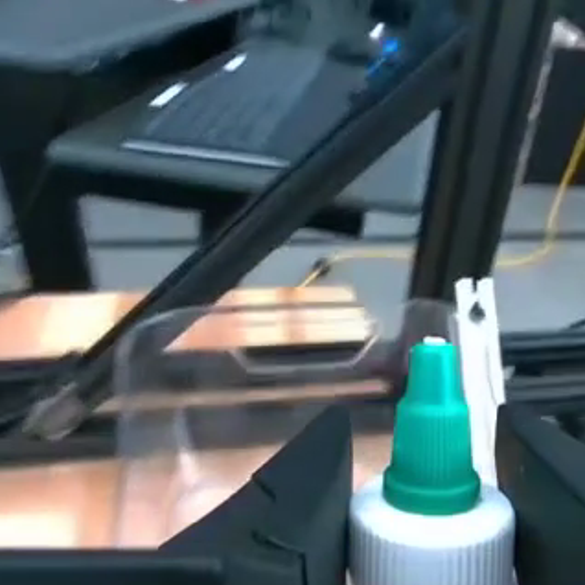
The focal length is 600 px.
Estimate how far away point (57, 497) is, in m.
0.309
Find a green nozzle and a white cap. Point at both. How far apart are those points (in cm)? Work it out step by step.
Green nozzle: at (433, 431), depth ≈ 8.5 cm
White cap: at (424, 567), depth ≈ 7.9 cm
Gap across the image ≈ 1.7 cm
Depth gap = 8.5 - 7.9 = 0.6 cm
Total distance = √(gap across the image² + depth gap²) = √(1.7² + 0.6²) = 1.8 cm
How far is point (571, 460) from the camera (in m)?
0.081
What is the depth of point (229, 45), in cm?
88.0
